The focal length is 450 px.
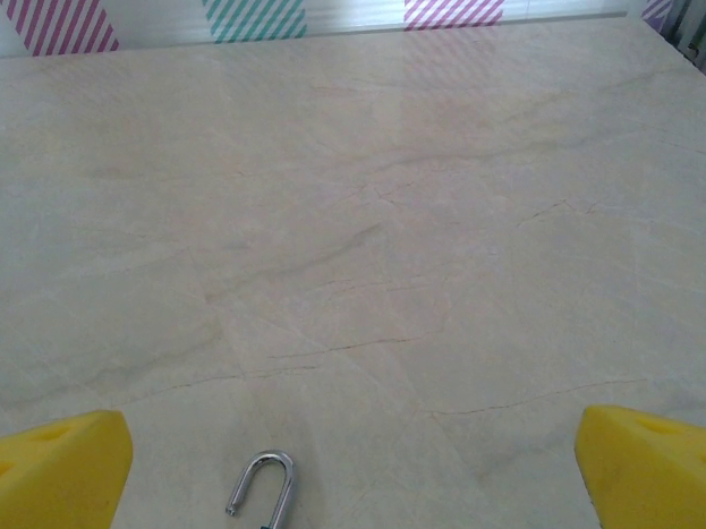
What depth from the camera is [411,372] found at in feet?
0.592

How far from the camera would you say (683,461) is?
0.220ft

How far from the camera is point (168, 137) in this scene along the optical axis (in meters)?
0.303

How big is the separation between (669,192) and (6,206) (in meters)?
0.382

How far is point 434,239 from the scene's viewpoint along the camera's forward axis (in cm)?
22.8

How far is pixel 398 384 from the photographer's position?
177mm

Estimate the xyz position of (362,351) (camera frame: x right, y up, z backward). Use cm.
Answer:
(0.4, -3.7, -18.8)

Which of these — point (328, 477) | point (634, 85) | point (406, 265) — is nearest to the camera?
point (328, 477)

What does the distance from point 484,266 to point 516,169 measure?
80mm

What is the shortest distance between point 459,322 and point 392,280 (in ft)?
0.121

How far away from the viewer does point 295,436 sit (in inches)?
6.51

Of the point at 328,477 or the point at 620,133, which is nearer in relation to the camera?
the point at 328,477

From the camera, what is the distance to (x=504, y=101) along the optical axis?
1.019ft

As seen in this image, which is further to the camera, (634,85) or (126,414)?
(634,85)

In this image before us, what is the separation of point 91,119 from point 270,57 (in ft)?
0.492

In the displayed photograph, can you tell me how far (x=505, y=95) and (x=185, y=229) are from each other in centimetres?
23.6

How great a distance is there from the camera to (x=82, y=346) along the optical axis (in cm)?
19.5

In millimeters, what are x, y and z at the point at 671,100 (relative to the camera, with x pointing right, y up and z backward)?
(215, 111, -302)

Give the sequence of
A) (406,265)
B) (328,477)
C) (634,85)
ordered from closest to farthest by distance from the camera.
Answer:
(328,477) < (406,265) < (634,85)

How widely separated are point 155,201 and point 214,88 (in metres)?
0.132

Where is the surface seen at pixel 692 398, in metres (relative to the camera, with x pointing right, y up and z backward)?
(0.128, -0.050, -0.168)

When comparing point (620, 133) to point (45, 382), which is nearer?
point (45, 382)

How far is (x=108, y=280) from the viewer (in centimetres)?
22.0
